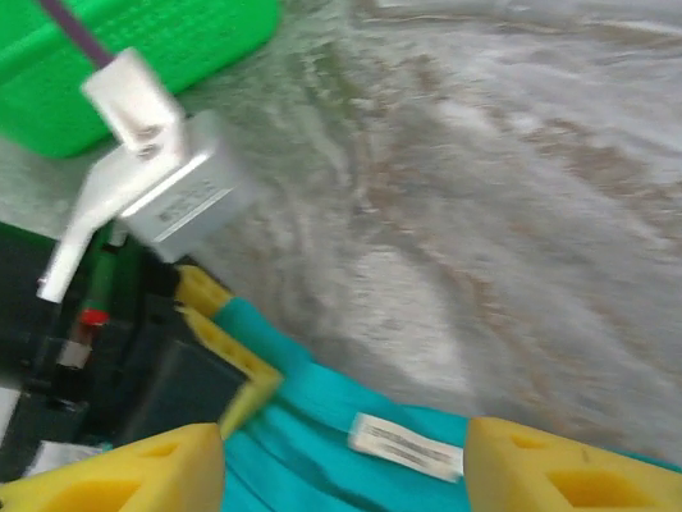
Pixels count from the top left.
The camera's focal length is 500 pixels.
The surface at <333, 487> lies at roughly 0.204 metres from the camera.
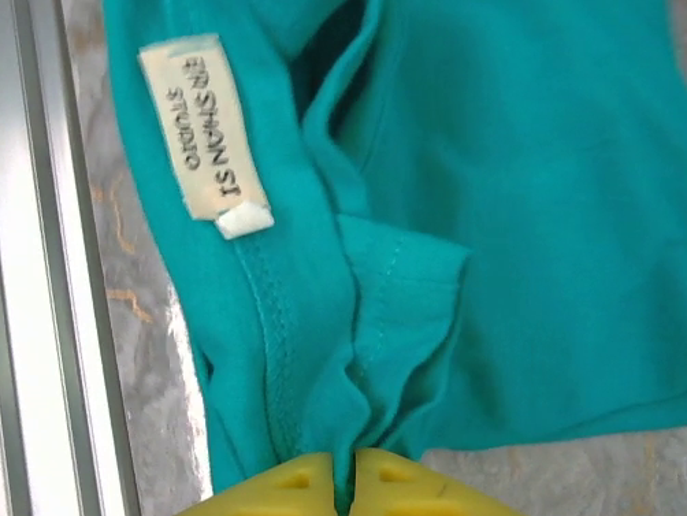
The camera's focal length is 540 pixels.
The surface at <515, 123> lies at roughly 0.208 metres from the camera.
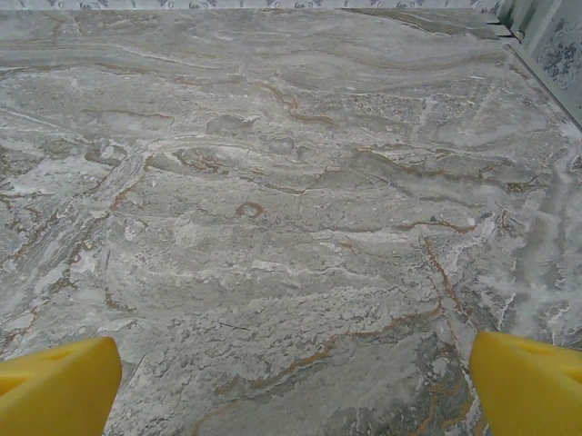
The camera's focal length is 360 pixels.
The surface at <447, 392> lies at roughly 0.143 metres from the camera.
